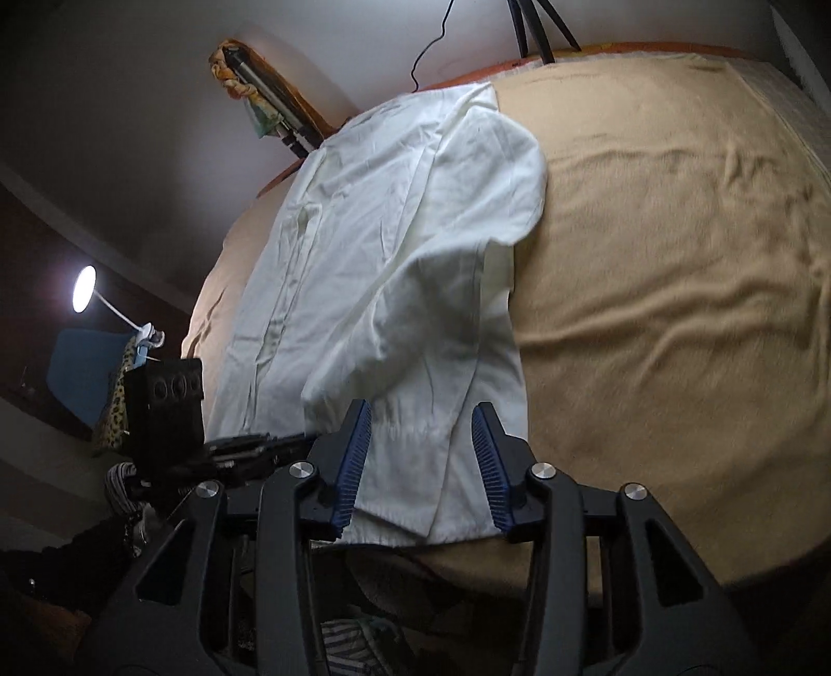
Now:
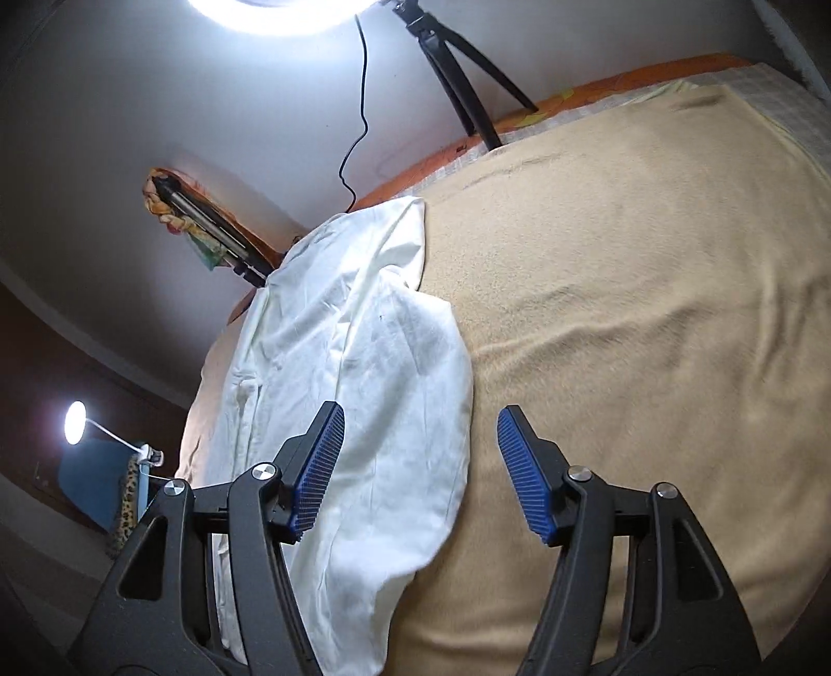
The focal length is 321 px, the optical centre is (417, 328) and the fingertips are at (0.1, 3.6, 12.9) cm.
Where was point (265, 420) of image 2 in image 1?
[329, 234]
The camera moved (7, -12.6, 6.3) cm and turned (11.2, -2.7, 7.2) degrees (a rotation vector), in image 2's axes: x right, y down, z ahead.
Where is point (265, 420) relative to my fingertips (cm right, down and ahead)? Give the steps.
Match in image 1: (329, 234)
Lens distortion: too large to triangulate
Depth ≈ 30.6 cm
Right of the camera ≈ -16.4 cm
Down from the camera ≈ 9.9 cm
From the fingertips = (right, down, depth) - fingertips = (-16.4, 9.9, 30.6) - (0.1, 3.6, 12.9) = (-16.5, 6.3, 17.7) cm
If I closed now, would that point be between the fingertips? no
